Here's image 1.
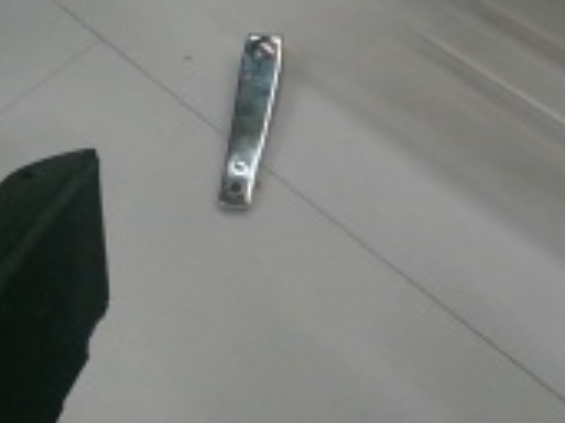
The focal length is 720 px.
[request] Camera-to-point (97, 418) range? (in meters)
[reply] 0.182
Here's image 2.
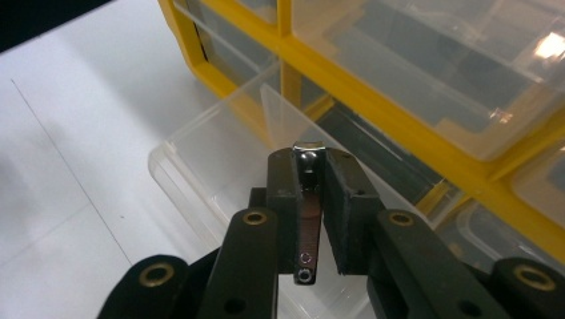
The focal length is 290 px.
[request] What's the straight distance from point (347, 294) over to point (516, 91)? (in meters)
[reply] 0.166
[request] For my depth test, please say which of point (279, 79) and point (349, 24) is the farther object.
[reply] point (279, 79)
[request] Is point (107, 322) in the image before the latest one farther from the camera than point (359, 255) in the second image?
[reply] Yes.
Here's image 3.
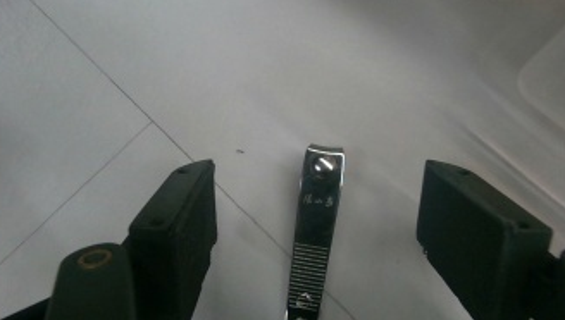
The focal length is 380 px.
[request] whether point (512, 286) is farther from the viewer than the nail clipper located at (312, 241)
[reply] No.
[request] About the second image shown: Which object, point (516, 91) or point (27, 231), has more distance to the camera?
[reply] point (27, 231)
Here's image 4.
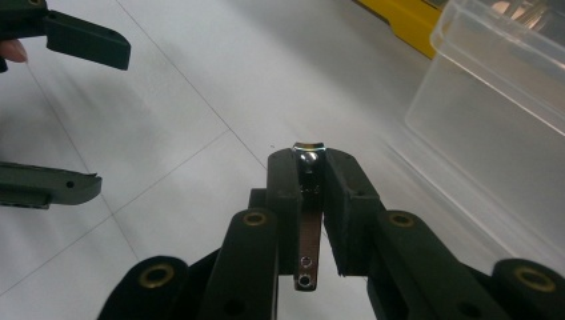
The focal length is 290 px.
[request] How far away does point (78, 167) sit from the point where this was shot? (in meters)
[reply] 0.198
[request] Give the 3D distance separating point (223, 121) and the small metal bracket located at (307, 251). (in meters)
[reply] 0.135
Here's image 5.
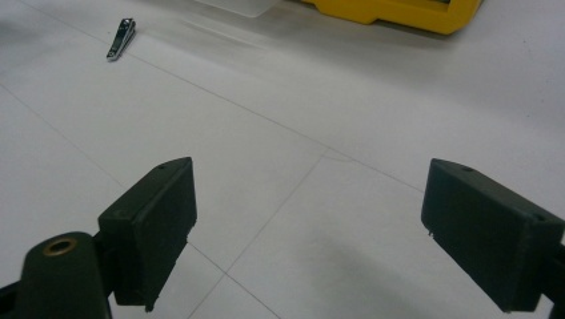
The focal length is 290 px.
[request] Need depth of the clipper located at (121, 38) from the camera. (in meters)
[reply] 0.274
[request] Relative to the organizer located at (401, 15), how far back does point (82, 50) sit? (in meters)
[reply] 0.045
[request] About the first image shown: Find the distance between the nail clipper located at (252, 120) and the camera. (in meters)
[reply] 0.210
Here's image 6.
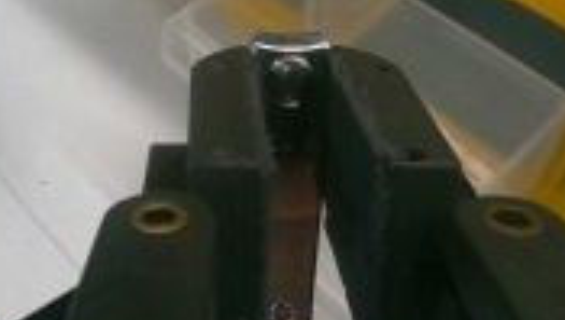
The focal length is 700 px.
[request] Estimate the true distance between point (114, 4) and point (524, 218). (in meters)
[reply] 0.347
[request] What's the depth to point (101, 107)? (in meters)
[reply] 0.346
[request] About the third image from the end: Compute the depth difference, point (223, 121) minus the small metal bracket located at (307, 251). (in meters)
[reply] 0.113
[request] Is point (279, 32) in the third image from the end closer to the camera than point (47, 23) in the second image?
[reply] Yes.
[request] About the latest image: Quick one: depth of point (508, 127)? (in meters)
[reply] 0.260
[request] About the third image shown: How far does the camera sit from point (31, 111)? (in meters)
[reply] 0.133
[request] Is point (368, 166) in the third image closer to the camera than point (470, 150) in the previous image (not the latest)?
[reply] Yes.
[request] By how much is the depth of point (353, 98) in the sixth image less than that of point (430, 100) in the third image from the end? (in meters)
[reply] 0.057
